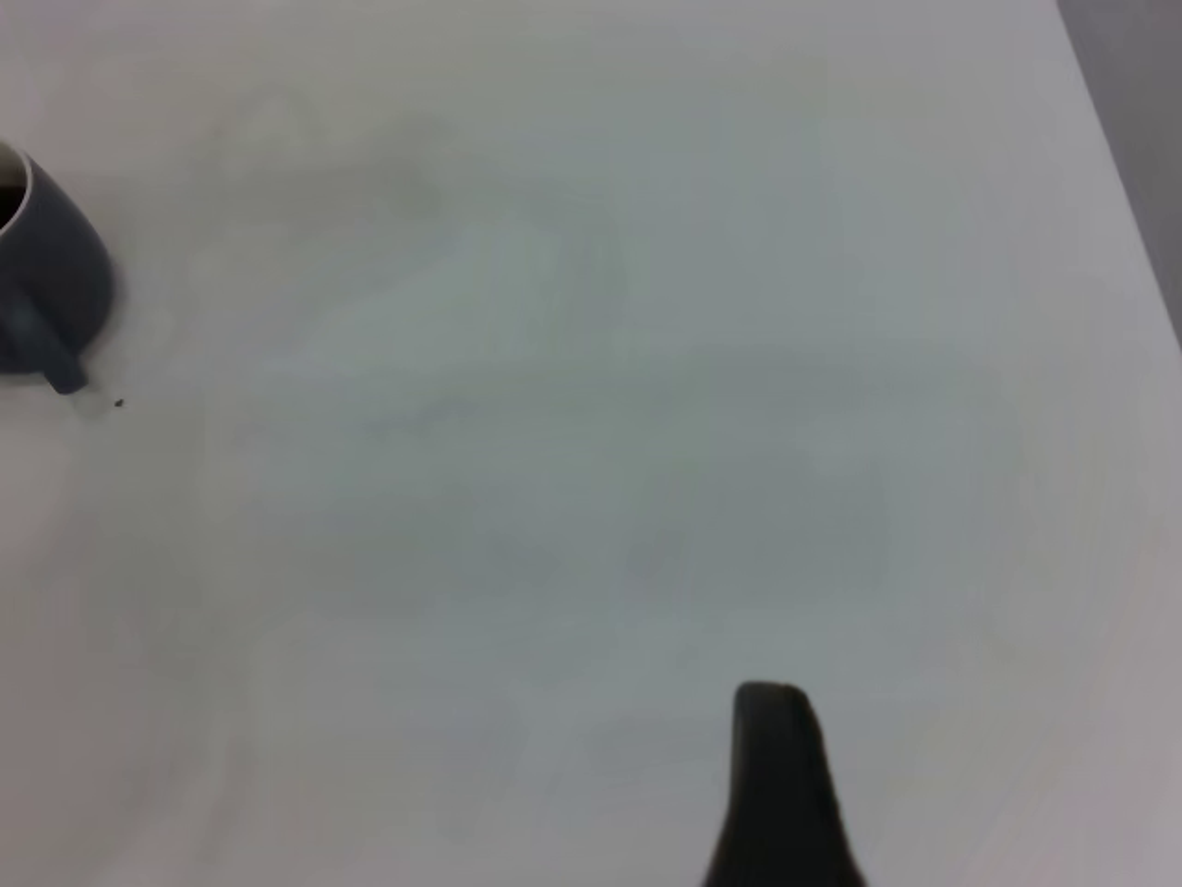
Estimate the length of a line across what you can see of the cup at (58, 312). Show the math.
True span ≈ 9.7 cm
Opposite edges: (58, 185), (58, 392)
Apparent span = 392 − 185 = 207 px
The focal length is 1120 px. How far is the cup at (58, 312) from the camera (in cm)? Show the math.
Depth = focal length × true span ÷ apparent span = 1120 × 9.7 ÷ 207 = 52.5 cm
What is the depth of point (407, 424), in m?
0.540
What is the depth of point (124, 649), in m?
0.486
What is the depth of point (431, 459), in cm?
53.0
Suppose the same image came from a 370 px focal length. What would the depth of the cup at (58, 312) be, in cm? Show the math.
Depth = focal length × true span ÷ apparent span = 370 × 9.7 ÷ 207 = 17.3 cm
